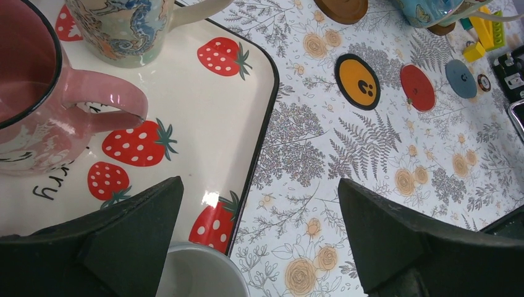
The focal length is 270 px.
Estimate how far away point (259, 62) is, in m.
0.32
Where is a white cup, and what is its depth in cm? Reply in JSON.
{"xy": [201, 273], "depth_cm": 20.6}
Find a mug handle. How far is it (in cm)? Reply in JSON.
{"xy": [93, 86], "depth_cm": 14.8}
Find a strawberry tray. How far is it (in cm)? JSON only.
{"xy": [210, 105], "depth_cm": 29.1}
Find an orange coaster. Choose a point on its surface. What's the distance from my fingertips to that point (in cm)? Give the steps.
Where the fingertips would meet: at (259, 185), depth: about 14.9 cm
Orange coaster: at (357, 80), depth: about 39.8 cm
Ahead = object depth - fingertip depth = 39.8 - 14.9 = 24.9 cm
Right of the fingertips: about 14.4 cm
Down from the fingertips: about -12.6 cm
Distance = sqrt(ahead^2 + right^2 + down^2) = sqrt(24.9^2 + 14.4^2 + (-12.6)^2) = 31.4 cm
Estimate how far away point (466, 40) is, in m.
0.56
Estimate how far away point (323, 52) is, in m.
0.38
